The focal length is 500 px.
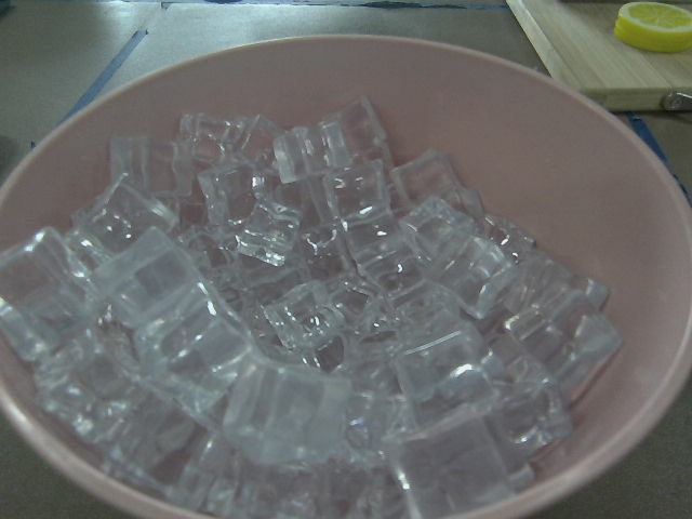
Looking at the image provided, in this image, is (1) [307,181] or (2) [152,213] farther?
(1) [307,181]

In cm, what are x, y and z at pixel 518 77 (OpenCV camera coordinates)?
(6.8, -7.4, 20.0)

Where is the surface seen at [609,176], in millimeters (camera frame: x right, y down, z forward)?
(91, -30, 174)

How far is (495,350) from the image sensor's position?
163 millimetres

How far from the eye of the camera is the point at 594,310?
158mm

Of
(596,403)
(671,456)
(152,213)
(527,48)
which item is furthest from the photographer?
(527,48)

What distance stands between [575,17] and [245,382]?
44.5 cm

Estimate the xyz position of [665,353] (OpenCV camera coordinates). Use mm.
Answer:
(81, 23, 127)

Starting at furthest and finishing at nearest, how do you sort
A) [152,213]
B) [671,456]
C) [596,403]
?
[671,456] → [152,213] → [596,403]

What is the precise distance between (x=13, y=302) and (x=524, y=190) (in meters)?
0.184

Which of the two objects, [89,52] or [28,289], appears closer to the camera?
[28,289]

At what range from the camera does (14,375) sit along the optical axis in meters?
0.115

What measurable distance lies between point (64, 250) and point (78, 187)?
4.7 centimetres

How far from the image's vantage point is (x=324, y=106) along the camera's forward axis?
8.84 inches

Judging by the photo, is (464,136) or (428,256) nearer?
(428,256)

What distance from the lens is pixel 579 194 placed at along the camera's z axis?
0.188 m

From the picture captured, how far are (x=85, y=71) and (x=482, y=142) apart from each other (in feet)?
1.141

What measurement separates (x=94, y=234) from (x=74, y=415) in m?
0.059

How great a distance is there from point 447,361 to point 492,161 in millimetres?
106

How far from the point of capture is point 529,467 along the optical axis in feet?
0.411

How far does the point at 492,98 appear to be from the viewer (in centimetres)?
20.8

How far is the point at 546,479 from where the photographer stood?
10.2 cm

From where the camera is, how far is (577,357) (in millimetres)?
156
